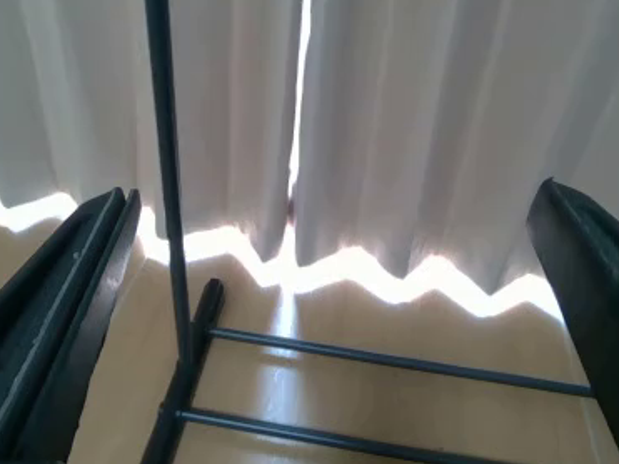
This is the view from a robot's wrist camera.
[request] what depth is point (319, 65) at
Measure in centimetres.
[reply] 79.4
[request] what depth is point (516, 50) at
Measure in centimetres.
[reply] 75.9
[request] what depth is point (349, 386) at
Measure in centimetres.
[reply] 85.7
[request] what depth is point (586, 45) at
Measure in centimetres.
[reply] 71.8
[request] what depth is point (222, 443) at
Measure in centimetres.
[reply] 77.2
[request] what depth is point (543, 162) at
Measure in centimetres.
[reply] 83.1
